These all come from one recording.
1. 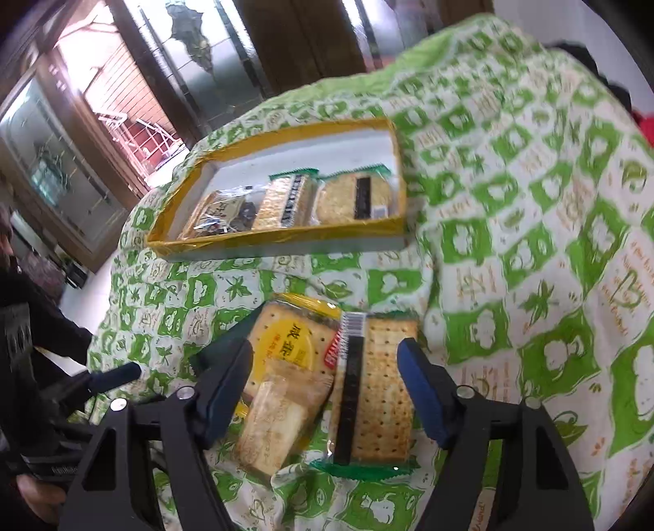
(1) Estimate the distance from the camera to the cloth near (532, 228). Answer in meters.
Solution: Looks like 0.141 metres.
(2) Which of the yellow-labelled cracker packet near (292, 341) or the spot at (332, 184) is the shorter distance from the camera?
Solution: The nearer one is the yellow-labelled cracker packet near (292, 341).
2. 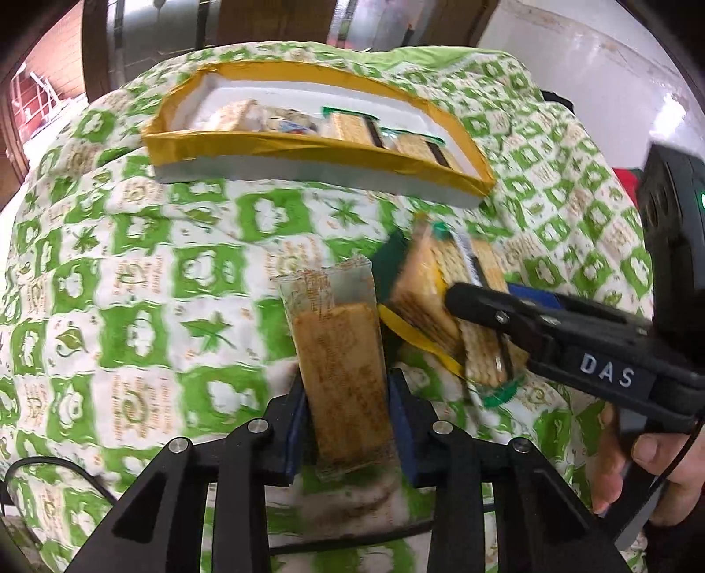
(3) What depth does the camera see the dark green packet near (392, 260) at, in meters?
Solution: That's 0.167 metres.
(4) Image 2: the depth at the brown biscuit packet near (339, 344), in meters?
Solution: 0.106 metres from the camera.
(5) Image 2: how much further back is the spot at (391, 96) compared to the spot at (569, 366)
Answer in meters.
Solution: It's 0.212 metres deeper.
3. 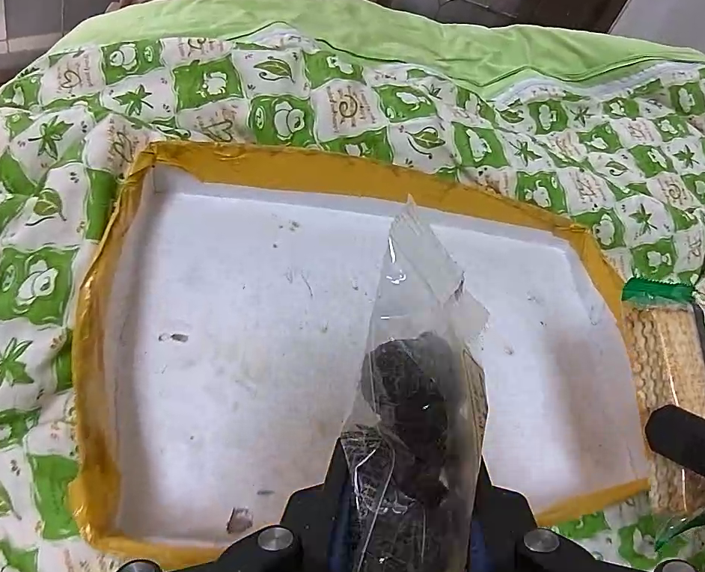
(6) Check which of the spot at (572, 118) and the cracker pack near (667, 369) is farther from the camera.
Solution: The more distant is the spot at (572, 118).
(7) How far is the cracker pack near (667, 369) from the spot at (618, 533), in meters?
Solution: The distance is about 0.133 metres.
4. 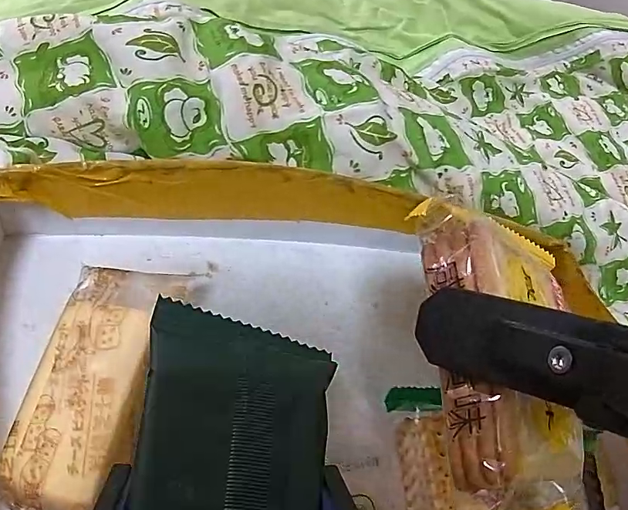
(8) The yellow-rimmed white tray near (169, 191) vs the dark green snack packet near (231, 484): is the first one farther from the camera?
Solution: Yes.
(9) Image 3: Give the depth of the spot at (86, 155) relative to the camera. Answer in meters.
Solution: Estimated at 0.196 metres.
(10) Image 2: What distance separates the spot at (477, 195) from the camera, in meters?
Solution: Its depth is about 0.219 metres.
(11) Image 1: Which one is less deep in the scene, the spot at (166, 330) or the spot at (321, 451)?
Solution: That's the spot at (321, 451).
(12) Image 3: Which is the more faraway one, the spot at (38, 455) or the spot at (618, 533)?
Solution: The spot at (618, 533) is farther.
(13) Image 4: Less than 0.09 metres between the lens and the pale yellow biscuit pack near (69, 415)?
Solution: No.
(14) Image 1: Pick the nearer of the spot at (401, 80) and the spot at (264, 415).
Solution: It's the spot at (264, 415).
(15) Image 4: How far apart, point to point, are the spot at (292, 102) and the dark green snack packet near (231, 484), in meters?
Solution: Just about 0.176 metres.
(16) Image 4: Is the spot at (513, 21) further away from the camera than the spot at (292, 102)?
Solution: Yes.
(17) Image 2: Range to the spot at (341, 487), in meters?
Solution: Somewhere near 0.100 metres.
